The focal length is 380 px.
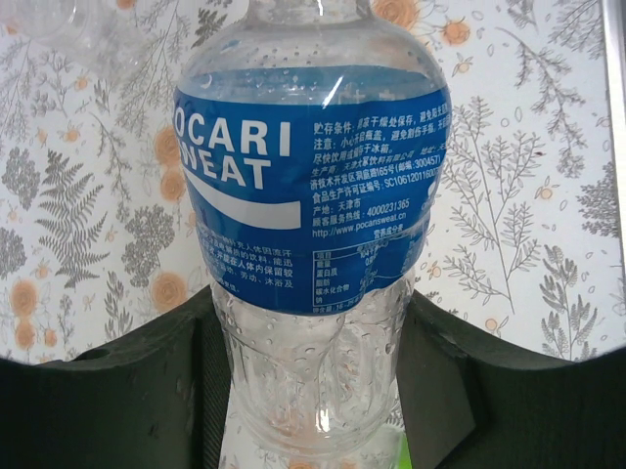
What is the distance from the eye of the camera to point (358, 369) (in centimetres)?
10.8

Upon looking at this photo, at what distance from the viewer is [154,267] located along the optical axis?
383 mm

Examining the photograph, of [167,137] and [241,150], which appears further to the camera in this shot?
[167,137]

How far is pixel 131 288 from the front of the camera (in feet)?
1.279

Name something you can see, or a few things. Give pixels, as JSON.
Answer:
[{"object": "clear bottle", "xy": [313, 243]}]

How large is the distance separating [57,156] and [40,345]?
0.693 ft

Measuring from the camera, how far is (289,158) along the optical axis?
0.065 m

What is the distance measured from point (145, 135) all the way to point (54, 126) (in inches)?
4.95

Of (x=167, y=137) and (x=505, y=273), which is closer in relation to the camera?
(x=505, y=273)

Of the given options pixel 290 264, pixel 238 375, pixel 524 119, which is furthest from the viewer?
pixel 524 119

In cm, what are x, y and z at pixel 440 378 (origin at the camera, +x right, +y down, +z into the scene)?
(2.8, 3.1, 8.2)

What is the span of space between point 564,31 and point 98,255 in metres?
0.466

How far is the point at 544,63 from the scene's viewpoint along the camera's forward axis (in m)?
0.288

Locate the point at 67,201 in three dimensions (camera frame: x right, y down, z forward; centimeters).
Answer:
(-26.6, -3.7, 41.8)

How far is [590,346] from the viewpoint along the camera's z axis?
0.900 feet

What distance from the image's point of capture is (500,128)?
29.6cm

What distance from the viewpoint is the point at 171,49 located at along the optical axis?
1.263 feet

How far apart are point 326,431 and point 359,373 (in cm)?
2.5
